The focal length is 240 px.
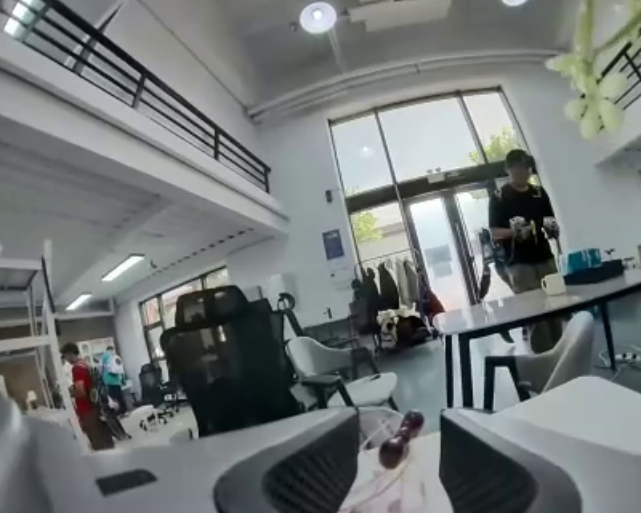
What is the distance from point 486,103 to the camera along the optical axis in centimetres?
347.9

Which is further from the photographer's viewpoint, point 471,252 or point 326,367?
point 471,252

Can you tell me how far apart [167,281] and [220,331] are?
486.9 centimetres

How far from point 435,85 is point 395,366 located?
4595 millimetres

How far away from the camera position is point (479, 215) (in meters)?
3.263

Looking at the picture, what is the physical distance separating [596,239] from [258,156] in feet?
19.411

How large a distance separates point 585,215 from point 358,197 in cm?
378.1

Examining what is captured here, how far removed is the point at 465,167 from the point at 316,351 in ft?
12.215

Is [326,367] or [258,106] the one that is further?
[258,106]

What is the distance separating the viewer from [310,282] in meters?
3.821

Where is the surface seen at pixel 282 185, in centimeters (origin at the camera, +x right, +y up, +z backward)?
(-66.4, 121.7, -428.8)

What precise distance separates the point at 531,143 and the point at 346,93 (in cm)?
330.1

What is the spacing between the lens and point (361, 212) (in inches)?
154.02

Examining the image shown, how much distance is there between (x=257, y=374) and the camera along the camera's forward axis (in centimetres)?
99.3

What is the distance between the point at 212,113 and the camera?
3.445m

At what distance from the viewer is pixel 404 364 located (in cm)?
250.1

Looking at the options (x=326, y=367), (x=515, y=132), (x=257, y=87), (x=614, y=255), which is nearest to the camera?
(x=326, y=367)

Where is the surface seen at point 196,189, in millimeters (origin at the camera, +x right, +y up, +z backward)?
(-1208, 647, -2365)

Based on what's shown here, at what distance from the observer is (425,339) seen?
3.104 metres

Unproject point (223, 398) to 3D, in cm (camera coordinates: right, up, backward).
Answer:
(-41.4, -54.0, -88.3)

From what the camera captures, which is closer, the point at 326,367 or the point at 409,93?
the point at 326,367

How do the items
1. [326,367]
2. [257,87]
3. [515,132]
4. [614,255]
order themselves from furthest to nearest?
[257,87], [515,132], [614,255], [326,367]

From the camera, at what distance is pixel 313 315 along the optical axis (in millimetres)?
3719
